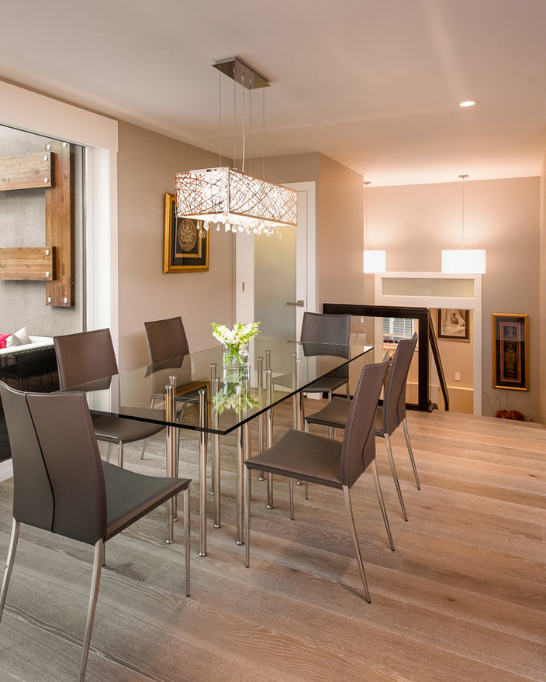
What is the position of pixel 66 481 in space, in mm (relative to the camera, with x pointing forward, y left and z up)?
(1691, 653, -444)

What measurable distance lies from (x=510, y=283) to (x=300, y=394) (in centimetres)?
443

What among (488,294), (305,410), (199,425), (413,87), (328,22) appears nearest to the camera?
(199,425)

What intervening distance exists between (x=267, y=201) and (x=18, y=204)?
1.60m

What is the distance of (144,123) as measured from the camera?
4.05 metres

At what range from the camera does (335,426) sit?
2888mm

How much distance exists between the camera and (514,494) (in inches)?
122

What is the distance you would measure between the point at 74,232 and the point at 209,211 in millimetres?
1380

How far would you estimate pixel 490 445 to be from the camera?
3.98 metres

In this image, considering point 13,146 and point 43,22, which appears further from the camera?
point 13,146

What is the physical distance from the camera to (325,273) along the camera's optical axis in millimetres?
5340

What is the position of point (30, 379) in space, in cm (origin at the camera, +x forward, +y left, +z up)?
(341, 155, -24)

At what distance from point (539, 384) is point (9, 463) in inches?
219

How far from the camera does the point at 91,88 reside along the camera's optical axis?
10.7ft

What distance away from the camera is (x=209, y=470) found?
3.40 metres

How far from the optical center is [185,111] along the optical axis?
374 centimetres

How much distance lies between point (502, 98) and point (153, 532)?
338 cm

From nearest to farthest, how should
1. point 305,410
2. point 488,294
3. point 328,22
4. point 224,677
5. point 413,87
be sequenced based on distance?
point 224,677
point 328,22
point 413,87
point 305,410
point 488,294

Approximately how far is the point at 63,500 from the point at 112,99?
275 centimetres

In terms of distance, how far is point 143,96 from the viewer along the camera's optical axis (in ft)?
11.2

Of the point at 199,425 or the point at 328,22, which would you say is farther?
the point at 328,22

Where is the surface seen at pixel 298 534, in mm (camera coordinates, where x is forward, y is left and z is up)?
(2631, -122, -940)

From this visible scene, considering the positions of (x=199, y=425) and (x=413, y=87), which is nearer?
(x=199, y=425)
